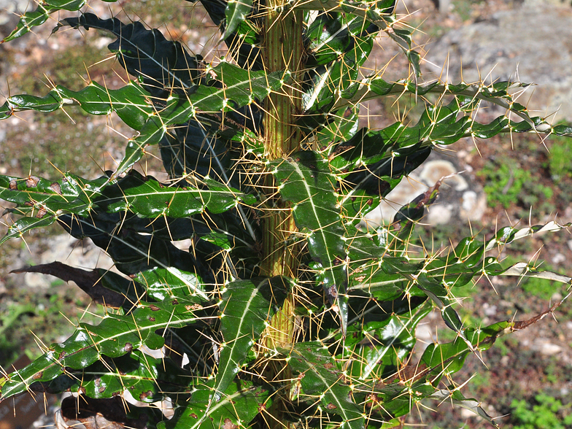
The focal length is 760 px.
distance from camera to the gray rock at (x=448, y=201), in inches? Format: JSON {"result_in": 30.1}
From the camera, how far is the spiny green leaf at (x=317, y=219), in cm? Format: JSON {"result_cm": 29.5}
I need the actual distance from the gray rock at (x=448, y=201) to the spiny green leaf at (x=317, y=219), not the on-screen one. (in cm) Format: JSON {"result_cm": 49.4}
